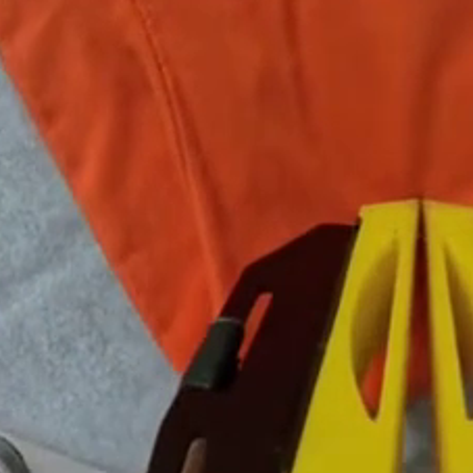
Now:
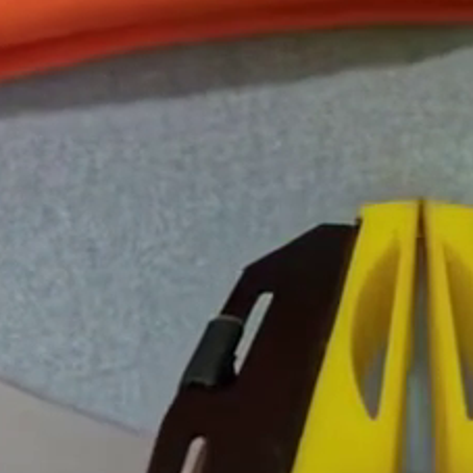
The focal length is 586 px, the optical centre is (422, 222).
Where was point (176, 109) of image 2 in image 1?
out of view
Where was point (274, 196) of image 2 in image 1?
out of view
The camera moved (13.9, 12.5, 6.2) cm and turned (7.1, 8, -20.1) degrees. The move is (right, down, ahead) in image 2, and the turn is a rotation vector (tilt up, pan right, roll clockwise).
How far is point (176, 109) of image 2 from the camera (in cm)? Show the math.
Same point in image 1: out of view, so can't triangulate
Depth: about 19.1 cm
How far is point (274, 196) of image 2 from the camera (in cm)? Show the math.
Same point in image 1: out of view, so can't triangulate
Depth: about 20.3 cm
